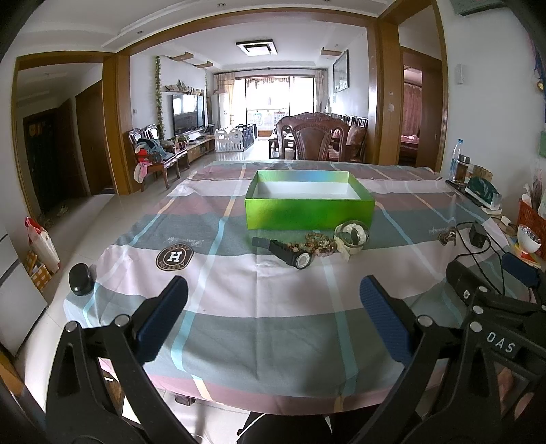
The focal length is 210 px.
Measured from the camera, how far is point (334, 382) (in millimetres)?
172

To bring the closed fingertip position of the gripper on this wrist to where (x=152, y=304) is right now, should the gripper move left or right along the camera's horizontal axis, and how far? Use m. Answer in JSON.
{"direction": "left", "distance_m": 0.054}

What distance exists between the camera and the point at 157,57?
2707 millimetres

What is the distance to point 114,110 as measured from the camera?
2.142 metres

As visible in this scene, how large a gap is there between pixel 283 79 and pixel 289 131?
5.113 meters

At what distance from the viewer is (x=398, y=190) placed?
64.7 centimetres

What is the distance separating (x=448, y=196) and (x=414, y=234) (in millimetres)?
419

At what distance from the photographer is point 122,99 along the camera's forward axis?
85.87 inches

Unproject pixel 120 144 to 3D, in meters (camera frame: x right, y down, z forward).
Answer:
(-2.319, -1.093, 2.426)

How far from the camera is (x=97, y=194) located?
2907mm

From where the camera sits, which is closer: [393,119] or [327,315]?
[327,315]

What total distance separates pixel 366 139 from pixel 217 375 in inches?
114.55

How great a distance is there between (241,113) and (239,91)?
0.712 m

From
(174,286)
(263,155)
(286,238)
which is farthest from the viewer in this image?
(263,155)

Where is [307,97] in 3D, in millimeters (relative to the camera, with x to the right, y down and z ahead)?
(997, -3439, 5293)

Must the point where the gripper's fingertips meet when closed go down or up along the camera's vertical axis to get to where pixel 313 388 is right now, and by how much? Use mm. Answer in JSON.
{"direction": "down", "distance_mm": 152}

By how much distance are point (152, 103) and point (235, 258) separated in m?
4.066

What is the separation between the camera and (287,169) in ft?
2.804

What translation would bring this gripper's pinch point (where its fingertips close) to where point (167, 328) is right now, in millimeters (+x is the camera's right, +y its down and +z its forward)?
(-49, 18, -51)

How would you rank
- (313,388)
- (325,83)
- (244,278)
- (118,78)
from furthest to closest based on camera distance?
(325,83) > (118,78) > (244,278) > (313,388)

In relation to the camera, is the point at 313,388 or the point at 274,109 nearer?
the point at 313,388

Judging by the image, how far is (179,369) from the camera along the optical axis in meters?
0.181

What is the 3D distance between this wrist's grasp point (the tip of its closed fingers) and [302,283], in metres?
0.201

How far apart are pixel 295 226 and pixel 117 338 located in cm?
40.4

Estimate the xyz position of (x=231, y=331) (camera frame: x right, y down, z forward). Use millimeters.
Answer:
(-54, 148, 239)

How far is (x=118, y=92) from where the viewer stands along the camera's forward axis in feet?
6.695
